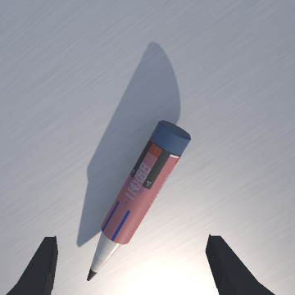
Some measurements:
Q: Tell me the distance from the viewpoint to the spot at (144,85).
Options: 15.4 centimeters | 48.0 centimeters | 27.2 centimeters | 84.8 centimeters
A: 15.4 centimeters
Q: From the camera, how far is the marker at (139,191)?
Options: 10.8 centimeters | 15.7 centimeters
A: 15.7 centimeters
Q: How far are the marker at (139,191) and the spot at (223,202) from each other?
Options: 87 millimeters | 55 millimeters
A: 55 millimeters
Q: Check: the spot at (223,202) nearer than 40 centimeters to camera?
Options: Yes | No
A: Yes
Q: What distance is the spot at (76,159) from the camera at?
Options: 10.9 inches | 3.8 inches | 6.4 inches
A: 6.4 inches
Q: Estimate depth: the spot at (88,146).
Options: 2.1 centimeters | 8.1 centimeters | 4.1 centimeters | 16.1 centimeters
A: 16.1 centimeters
